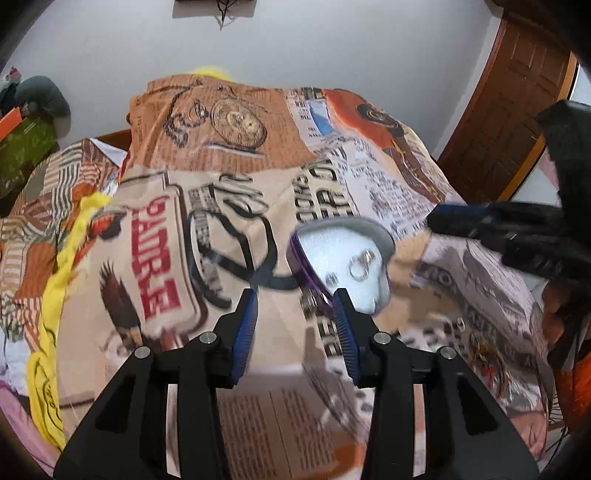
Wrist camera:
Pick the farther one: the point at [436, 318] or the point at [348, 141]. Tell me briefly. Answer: The point at [348, 141] is further away.
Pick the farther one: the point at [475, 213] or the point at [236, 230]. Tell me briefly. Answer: The point at [236, 230] is further away.
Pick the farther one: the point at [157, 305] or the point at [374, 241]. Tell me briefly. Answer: The point at [374, 241] is further away.
